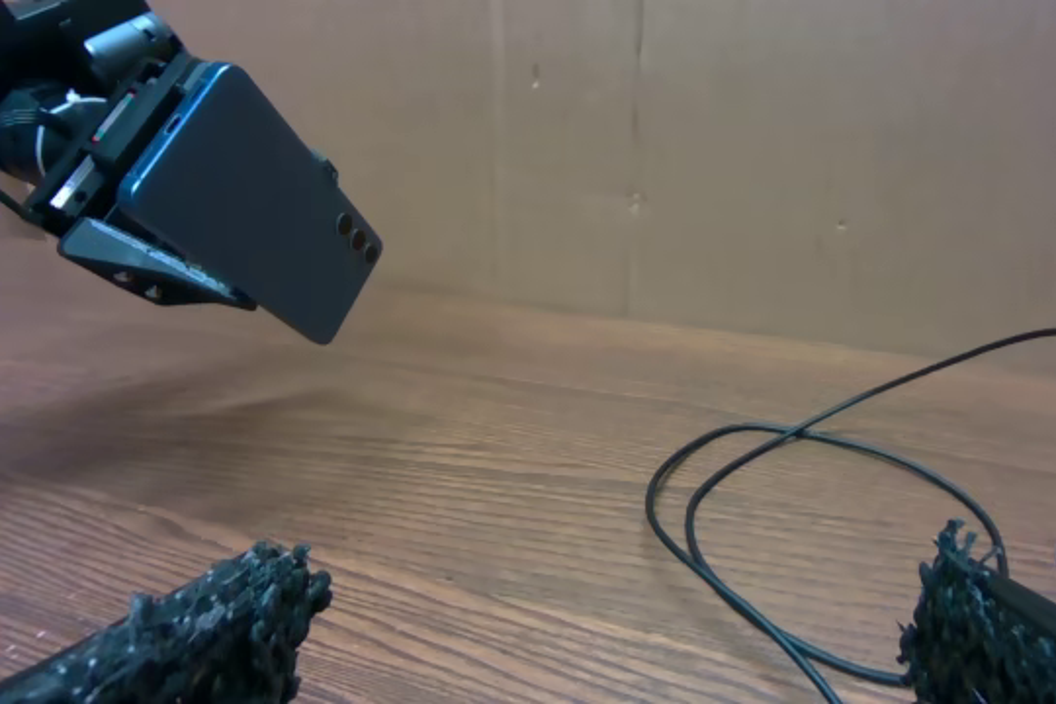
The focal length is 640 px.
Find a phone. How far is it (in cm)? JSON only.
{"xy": [229, 192], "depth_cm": 27.2}
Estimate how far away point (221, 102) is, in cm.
25.6
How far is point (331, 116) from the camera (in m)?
0.665
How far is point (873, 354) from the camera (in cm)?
59.1
